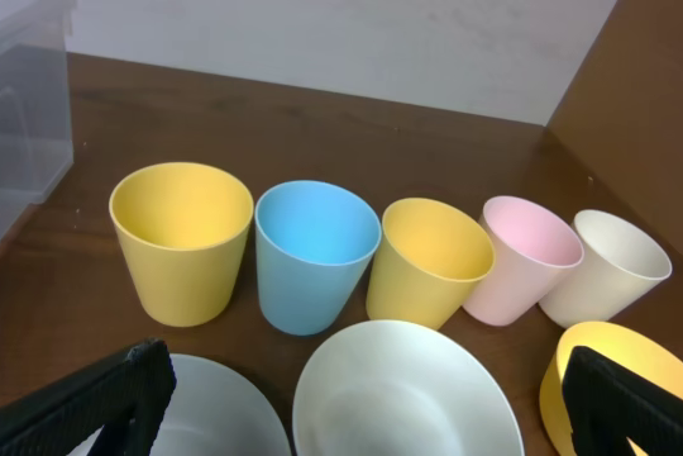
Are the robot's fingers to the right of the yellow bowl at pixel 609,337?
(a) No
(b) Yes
a
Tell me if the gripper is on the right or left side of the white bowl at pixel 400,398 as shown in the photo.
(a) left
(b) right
a
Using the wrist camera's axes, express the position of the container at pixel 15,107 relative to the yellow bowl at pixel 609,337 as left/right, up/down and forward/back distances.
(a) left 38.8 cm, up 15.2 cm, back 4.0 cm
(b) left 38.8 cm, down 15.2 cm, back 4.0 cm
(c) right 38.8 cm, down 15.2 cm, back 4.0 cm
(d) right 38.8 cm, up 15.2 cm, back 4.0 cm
a
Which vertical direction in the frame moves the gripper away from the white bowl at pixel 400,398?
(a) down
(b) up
b
